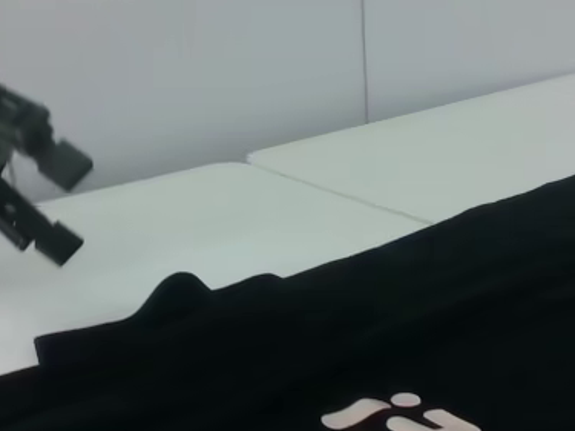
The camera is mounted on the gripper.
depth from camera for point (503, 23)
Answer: 110.0 centimeters
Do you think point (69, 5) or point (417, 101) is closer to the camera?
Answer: Point (69, 5)
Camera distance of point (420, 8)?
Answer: 104.0 centimeters
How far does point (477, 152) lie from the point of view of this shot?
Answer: 86.0 centimeters
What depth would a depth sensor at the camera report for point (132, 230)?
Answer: 72.9 centimeters
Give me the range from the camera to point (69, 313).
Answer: 58.3 centimeters
